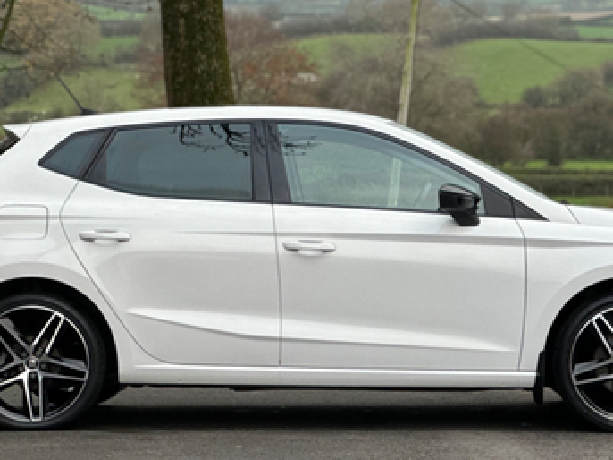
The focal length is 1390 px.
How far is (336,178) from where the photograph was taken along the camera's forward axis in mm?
7489

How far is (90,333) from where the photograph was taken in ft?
24.3

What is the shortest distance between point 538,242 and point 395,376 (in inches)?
40.8

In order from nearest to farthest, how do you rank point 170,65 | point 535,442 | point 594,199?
point 535,442
point 170,65
point 594,199

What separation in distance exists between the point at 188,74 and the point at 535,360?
7.00 meters

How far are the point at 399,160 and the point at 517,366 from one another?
4.16 ft

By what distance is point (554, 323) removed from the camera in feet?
24.3

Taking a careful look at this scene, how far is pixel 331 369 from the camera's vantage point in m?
7.35

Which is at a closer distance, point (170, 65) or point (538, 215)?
point (538, 215)

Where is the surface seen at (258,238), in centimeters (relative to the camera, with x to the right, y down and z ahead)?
(-25, 5, 737)

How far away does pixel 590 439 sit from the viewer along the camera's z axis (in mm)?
7284

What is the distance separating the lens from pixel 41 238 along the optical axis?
7432 mm

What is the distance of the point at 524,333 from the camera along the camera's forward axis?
7322 mm

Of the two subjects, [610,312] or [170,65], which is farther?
[170,65]

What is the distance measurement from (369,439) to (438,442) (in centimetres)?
38

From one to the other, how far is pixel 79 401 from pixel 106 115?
157cm

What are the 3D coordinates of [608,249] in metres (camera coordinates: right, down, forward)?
(1.60, 0.10, 7.31)

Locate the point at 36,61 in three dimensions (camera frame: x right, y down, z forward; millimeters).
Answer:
(-6076, -3784, 31557)

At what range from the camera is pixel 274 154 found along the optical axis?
7566 mm

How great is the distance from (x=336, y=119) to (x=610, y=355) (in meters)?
1.94

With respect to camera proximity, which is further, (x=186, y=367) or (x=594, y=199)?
(x=594, y=199)

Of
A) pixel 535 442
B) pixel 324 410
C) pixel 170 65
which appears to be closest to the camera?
pixel 535 442

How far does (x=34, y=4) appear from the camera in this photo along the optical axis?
31789mm
